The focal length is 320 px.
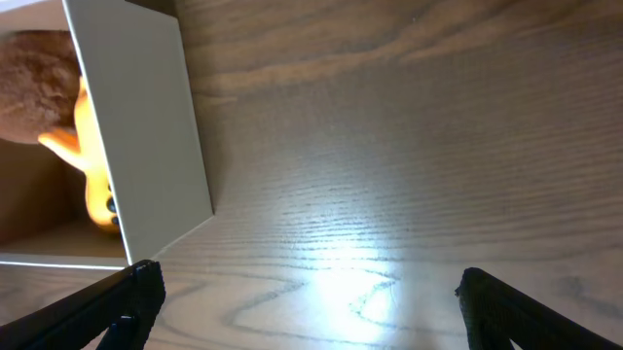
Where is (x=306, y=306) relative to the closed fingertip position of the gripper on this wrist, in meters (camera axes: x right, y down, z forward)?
(-0.002, 0.096, 0.213)

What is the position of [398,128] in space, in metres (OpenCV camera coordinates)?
(0.070, -0.035, 0.247)

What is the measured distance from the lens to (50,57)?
10.11 inches

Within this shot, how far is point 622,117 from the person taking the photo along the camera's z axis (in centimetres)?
20.7

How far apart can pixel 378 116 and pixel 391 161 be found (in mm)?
38

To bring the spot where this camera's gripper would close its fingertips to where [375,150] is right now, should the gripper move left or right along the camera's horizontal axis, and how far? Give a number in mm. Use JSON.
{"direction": "right", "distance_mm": 54}

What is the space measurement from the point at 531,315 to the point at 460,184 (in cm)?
19.0

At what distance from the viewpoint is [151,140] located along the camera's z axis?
0.800ft

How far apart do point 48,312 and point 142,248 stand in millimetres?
181

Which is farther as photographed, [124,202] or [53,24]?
[53,24]

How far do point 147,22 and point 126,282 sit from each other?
0.236 metres

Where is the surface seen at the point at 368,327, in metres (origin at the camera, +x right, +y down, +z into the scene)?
(0.056, 0.144, 0.295)

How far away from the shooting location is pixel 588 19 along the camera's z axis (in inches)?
7.87

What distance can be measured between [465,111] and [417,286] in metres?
0.151

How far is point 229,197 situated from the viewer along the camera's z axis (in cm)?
30.3

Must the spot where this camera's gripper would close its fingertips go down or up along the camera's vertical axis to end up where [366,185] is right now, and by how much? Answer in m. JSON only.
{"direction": "up", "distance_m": 0.025}

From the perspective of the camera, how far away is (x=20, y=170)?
309 mm

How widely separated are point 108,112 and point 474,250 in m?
0.289

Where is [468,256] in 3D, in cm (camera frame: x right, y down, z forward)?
(13.0, 6.7, 25.5)

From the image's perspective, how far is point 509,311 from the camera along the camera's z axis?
74 millimetres

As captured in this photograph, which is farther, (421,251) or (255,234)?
(255,234)

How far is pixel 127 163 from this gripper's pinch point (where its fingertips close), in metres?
0.184

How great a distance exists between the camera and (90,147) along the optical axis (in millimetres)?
249

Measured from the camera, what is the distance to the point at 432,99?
23.5 cm

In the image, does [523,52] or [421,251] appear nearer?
[523,52]
